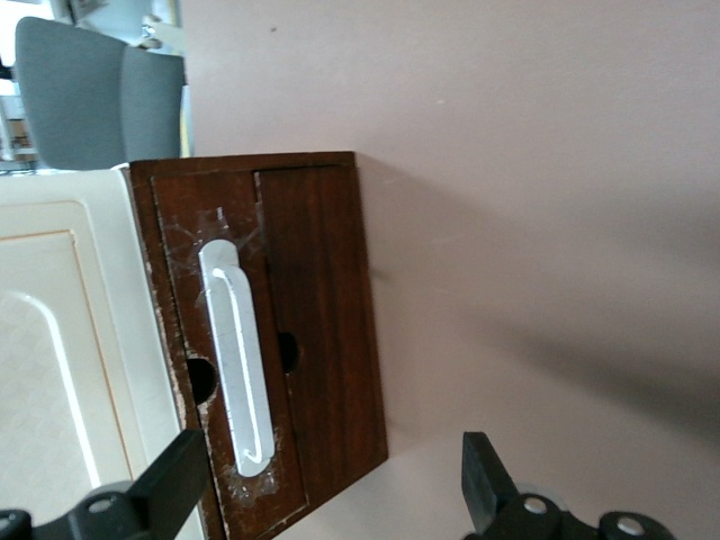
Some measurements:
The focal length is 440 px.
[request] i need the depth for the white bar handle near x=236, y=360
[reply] 13.9 in
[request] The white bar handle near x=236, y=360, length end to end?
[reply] 8.2 in
